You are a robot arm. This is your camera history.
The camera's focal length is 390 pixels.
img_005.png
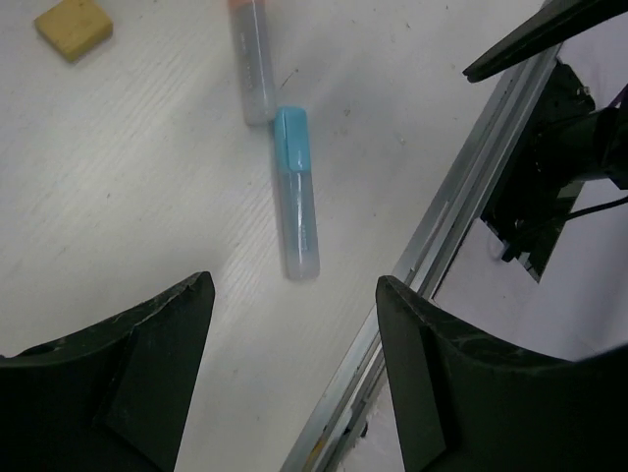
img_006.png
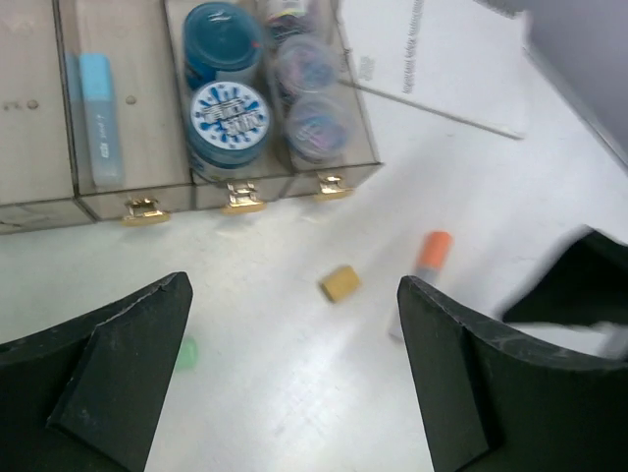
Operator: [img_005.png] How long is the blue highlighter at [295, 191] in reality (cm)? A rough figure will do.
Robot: 12
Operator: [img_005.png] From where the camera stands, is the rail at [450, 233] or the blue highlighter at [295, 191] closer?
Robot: blue highlighter
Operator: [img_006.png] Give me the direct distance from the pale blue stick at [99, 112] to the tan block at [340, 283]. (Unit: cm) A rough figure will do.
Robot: 26
